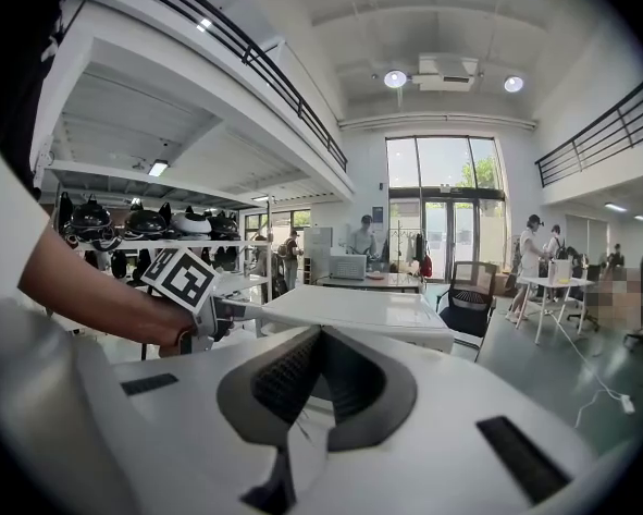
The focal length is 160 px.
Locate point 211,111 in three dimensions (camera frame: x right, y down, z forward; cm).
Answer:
(-106.6, -137.3, 105.1)

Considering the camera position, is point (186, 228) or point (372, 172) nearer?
point (186, 228)

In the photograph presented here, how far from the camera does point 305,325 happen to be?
1.104 ft

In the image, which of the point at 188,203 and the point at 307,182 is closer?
the point at 188,203

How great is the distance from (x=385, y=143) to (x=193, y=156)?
4.954m

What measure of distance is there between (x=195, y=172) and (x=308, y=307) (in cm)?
397.8

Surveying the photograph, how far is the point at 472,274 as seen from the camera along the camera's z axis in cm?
152.9

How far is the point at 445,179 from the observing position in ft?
12.139

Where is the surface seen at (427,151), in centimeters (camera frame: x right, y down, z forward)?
(315.5, -311.7, 380.6)

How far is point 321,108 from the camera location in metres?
3.274

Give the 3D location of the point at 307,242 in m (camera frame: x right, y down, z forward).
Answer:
(-0.442, -0.476, 5.079)

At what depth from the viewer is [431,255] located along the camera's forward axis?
4.130 metres

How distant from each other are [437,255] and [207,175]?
6.215 meters

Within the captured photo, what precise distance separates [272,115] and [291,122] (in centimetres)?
29.5

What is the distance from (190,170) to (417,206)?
5.634 m

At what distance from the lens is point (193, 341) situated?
196mm

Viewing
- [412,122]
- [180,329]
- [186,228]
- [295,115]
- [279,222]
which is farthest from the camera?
[279,222]

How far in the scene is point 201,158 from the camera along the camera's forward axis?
2248mm

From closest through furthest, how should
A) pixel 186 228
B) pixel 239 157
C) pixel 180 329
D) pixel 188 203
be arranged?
pixel 180 329 < pixel 186 228 < pixel 188 203 < pixel 239 157

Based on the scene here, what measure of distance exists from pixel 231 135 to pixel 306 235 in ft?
11.520

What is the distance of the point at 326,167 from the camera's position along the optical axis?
9.710 ft

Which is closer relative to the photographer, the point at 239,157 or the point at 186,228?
the point at 186,228

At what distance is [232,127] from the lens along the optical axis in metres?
1.671
